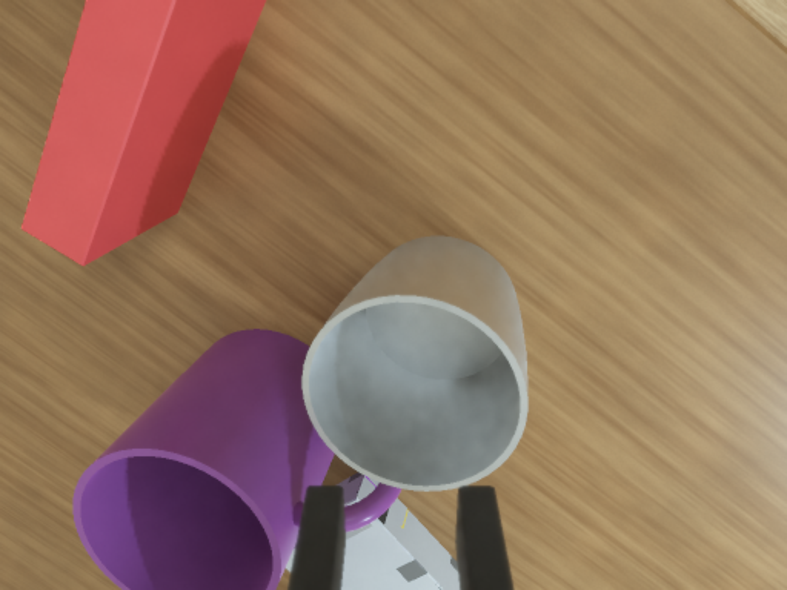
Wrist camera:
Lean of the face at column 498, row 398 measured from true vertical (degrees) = 4°
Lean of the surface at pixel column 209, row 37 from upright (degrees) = 0°
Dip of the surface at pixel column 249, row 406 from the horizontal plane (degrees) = 89°
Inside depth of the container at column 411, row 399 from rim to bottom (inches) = 2.9 inches
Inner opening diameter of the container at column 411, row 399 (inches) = 3.1 inches
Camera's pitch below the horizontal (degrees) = 64°
